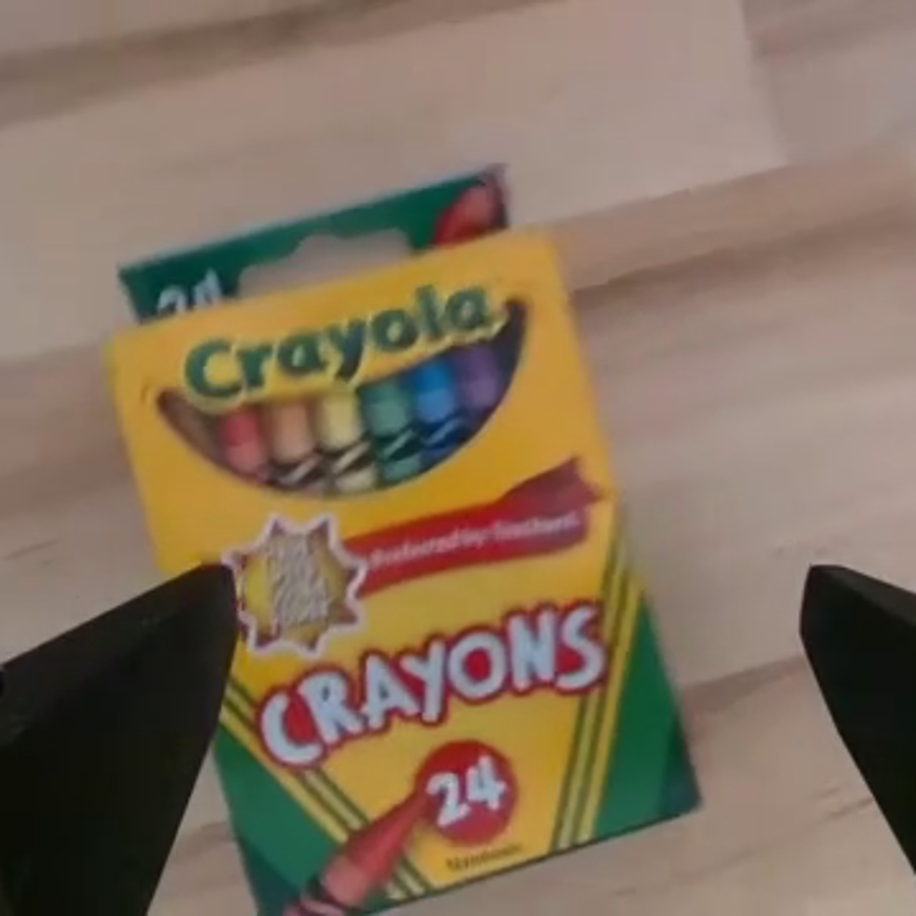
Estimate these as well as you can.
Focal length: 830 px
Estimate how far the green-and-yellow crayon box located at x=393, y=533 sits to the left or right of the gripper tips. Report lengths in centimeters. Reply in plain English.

About 2 centimetres to the left.

